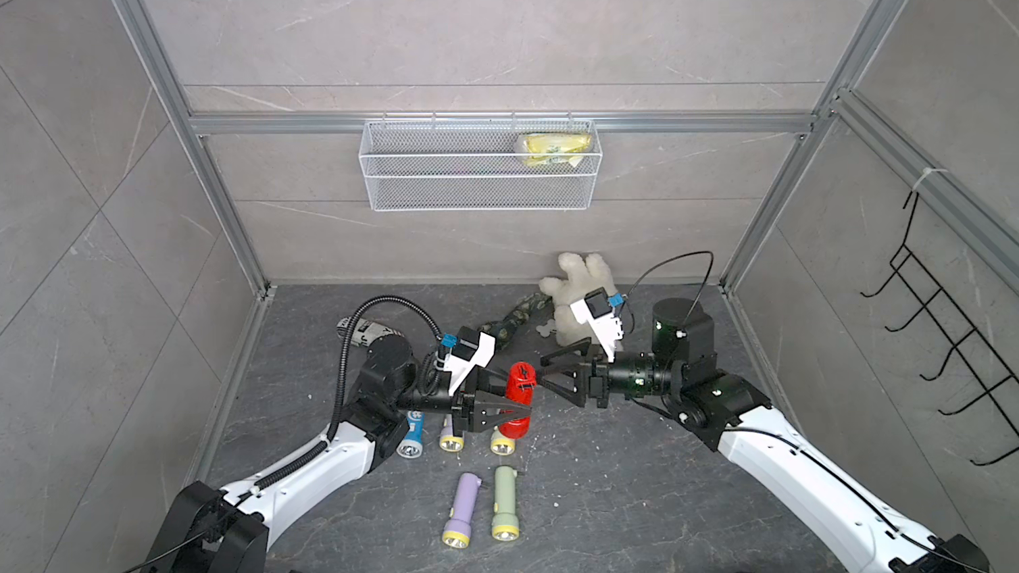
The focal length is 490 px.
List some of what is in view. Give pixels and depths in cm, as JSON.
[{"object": "lower purple flashlight", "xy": [456, 535], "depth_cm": 81.9}, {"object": "lower green flashlight", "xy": [505, 525], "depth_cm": 82.1}, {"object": "white wire mesh basket", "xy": [514, 164], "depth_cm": 91.5}, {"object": "yellow packet in basket", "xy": [540, 150], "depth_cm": 86.8}]
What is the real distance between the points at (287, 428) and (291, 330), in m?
0.260
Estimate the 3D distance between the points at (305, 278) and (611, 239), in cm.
76.9
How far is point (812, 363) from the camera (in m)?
0.990
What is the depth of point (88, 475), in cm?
73.9
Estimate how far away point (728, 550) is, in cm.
83.3
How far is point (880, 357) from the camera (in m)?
0.834
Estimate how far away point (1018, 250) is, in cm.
60.3
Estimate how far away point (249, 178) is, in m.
1.043
